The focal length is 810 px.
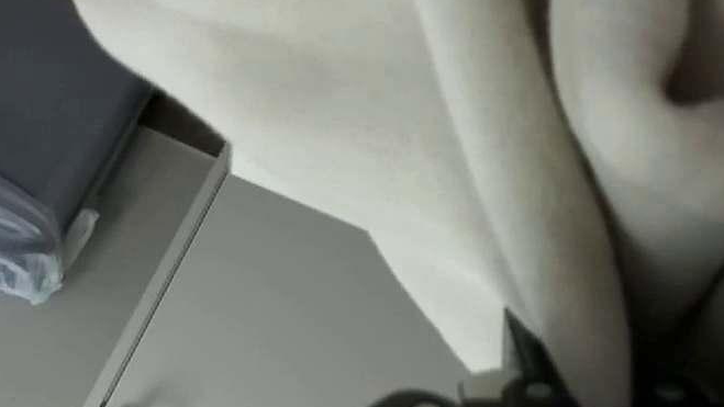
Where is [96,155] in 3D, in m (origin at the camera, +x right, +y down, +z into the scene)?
(-0.665, -0.118, 2.084)

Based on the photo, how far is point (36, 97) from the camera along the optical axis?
82.46 inches

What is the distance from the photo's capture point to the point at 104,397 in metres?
2.068

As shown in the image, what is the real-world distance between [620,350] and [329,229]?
223.4 cm

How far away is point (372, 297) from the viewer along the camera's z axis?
229.3 cm

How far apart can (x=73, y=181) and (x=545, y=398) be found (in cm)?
203.4

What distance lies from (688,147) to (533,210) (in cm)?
2.7

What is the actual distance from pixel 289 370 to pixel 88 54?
0.983 meters

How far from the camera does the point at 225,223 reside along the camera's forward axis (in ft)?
7.588

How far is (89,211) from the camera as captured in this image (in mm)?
2109

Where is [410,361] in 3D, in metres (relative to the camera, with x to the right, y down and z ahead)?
(0.136, 0.445, 2.232)

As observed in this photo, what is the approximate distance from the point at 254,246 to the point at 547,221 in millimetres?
2188

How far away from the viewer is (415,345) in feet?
7.406

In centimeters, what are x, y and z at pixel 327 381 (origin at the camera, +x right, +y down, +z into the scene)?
(-9.2, 48.5, 216.7)

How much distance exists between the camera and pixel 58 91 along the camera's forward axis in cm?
211.4

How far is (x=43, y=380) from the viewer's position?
2.094 m

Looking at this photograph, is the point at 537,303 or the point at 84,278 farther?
the point at 84,278

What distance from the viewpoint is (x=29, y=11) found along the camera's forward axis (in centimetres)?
220.1

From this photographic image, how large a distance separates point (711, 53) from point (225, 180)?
7.482 feet

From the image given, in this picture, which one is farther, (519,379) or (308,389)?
(308,389)

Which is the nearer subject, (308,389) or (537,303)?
(537,303)
